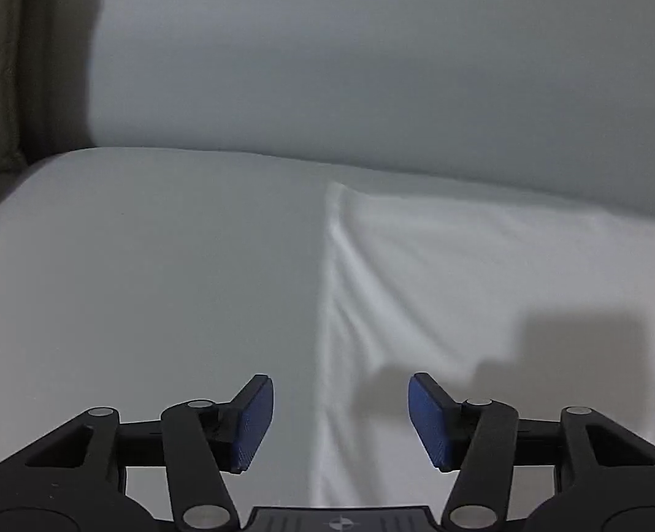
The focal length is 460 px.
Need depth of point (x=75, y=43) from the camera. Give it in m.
0.402 m.
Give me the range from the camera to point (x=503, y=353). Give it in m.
0.249 m.
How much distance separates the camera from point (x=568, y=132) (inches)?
13.5 in.
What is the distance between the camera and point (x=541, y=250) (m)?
0.301 m.
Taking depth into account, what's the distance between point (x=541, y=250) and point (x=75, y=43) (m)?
0.500 m.
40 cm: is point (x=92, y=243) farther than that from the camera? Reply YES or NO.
NO.
